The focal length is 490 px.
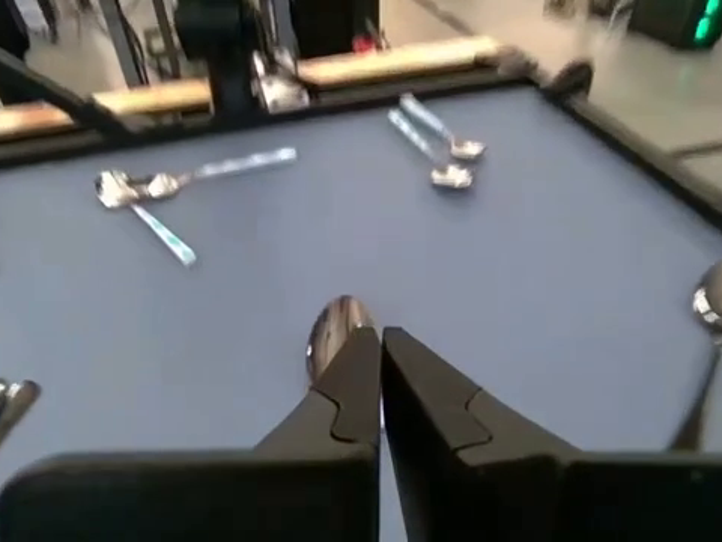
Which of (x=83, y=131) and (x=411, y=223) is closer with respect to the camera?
(x=411, y=223)

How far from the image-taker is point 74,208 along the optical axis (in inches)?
18.38

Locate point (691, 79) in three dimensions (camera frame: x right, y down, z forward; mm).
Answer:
(1664, -970, 2581)

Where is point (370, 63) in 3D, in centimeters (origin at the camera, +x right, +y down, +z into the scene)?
(1.2, -28.5, 67.8)

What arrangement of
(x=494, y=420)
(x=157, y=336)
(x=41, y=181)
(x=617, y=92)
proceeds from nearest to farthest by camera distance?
1. (x=494, y=420)
2. (x=157, y=336)
3. (x=41, y=181)
4. (x=617, y=92)

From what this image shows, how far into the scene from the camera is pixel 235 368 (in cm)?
31.9

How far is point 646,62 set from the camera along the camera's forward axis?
275.9 cm

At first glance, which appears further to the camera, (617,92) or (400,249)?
(617,92)

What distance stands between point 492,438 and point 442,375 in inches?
0.77

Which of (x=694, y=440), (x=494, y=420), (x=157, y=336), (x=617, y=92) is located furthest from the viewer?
(x=617, y=92)

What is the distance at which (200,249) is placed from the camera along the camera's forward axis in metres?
0.412

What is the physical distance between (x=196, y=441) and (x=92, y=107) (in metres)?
0.415

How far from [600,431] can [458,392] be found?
24.7 centimetres

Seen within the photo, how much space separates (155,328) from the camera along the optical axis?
0.346 metres

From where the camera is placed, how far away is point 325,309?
33.2 centimetres

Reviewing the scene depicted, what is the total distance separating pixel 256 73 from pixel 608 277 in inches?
16.83

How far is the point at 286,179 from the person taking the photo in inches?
19.16

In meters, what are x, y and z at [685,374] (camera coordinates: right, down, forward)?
(0.193, 0.062, 0.306)

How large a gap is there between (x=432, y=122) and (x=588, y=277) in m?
0.261

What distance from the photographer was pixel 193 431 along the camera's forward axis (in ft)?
0.938

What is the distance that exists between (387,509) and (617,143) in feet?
1.362

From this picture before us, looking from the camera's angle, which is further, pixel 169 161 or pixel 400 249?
pixel 169 161

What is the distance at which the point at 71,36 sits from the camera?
3.087 metres
